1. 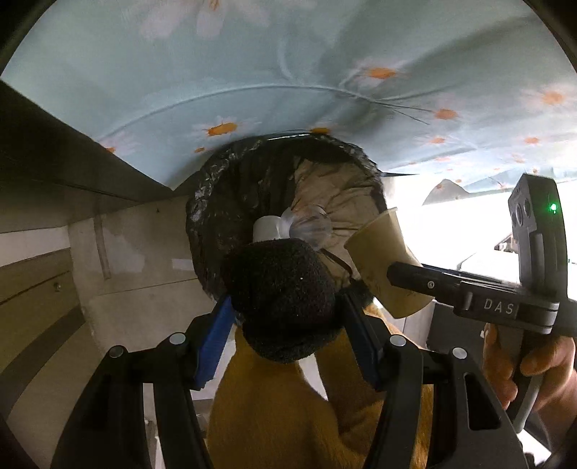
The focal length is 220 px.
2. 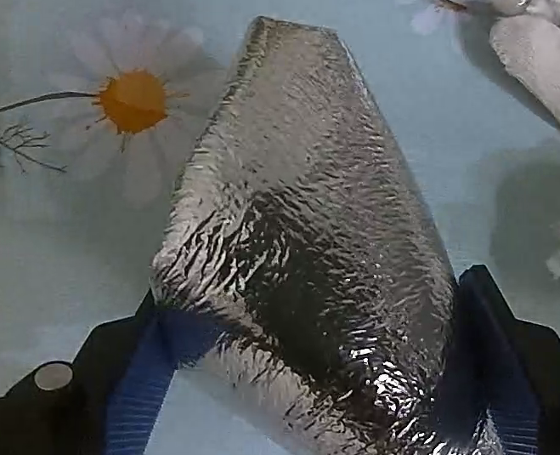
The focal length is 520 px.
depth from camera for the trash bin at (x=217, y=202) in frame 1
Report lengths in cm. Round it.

22 centimetres

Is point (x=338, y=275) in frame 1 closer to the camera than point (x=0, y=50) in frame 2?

no

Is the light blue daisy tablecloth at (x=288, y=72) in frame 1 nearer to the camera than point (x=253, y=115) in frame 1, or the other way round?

the light blue daisy tablecloth at (x=288, y=72) in frame 1

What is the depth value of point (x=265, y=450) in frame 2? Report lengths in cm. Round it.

16 centimetres

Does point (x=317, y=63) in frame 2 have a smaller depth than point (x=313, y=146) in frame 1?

yes

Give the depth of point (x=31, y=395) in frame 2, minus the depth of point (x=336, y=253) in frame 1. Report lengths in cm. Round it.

-25 centimetres

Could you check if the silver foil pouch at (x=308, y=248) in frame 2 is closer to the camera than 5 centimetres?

no

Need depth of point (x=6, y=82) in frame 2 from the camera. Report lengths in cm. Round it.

16 centimetres

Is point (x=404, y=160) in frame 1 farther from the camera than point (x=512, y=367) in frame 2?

yes

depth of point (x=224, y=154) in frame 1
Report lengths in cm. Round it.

19 centimetres

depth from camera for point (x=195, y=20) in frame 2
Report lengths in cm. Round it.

17 centimetres

